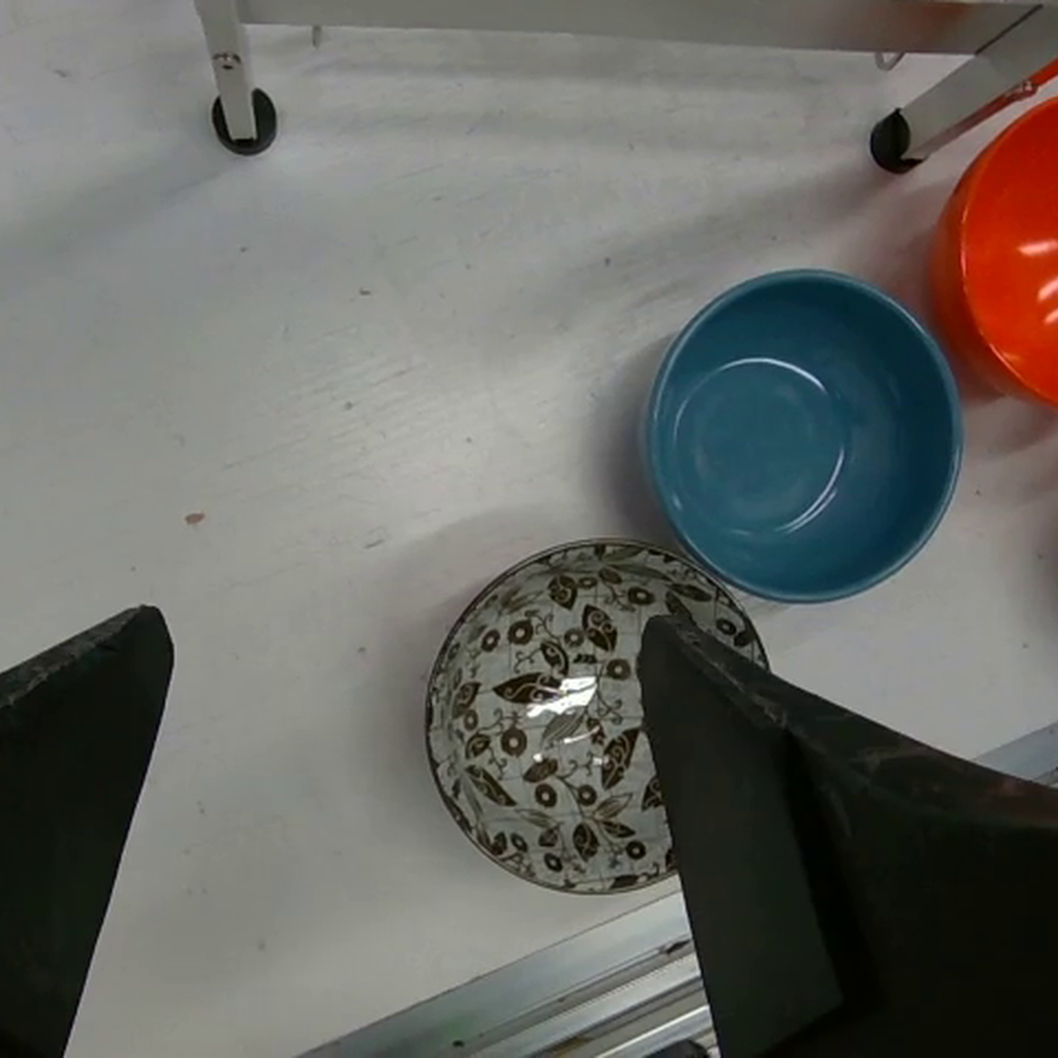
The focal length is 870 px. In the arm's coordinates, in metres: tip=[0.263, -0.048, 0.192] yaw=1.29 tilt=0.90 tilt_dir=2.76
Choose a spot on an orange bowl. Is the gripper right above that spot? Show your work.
Orange bowl: pixel (1043, 247)
Where the gripper would land: (361, 585)
Error right in the image ≈ 0.260 m
Error up in the image ≈ 0.131 m
Image right, in the arm's axes = (cos(yaw), sin(yaw)) = (cos(1.29), sin(1.29)) = (0.277, 0.961)
Image up, in the arm's axes = (-sin(yaw), cos(yaw)) = (-0.961, 0.277)
Move = error right · image right + error up · image up = 0.260 · (0.277, 0.961) + 0.131 · (-0.961, 0.277) = (-0.054, 0.286) m
Target = tip + move = (0.263, -0.048) + (-0.054, 0.286) = (0.209, 0.238) m
Distance to move = √((-0.054)² + 0.286²) = 0.291 m
Lined up (within 0.02 m)? 0.291 ≥ 0.02, so no
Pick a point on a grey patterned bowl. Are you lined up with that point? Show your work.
Grey patterned bowl: pixel (538, 743)
Where the gripper would land: (361, 585)
Error right in the image ≈ 0.067 m
Error up in the image ≈ -0.060 m
Image right, in the arm's axes = (cos(yaw), sin(yaw)) = (cos(1.29), sin(1.29)) = (0.277, 0.961)
Image up, in the arm's axes = (-sin(yaw), cos(yaw)) = (-0.961, 0.277)
Move = error right · image right + error up · image up = 0.067 · (0.277, 0.961) + (-0.060) · (-0.961, 0.277) = (0.076, 0.048) m
Target = tip + move = (0.263, -0.048) + (0.076, 0.048) = (0.339, 0.000) m
Distance to move = √(0.076² + 0.048²) = 0.090 m
Lined up (within 0.02 m)? 0.090 ≥ 0.02, so no
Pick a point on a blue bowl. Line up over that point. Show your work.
Blue bowl: pixel (803, 424)
Where the gripper would land: (361, 585)
Error right in the image ≈ 0.173 m
Error up in the image ≈ 0.063 m
Image right, in the arm's axes = (cos(yaw), sin(yaw)) = (cos(1.29), sin(1.29)) = (0.277, 0.961)
Image up, in the arm's axes = (-sin(yaw), cos(yaw)) = (-0.961, 0.277)
Move = error right · image right + error up · image up = 0.173 · (0.277, 0.961) + 0.063 · (-0.961, 0.277) = (-0.013, 0.184) m
Target = tip + move = (0.263, -0.048) + (-0.013, 0.184) = (0.250, 0.136) m
Distance to move = √((-0.013)² + 0.184²) = 0.184 m
Lined up before moving (within 0.02 m)? 0.184 ≥ 0.02, so no
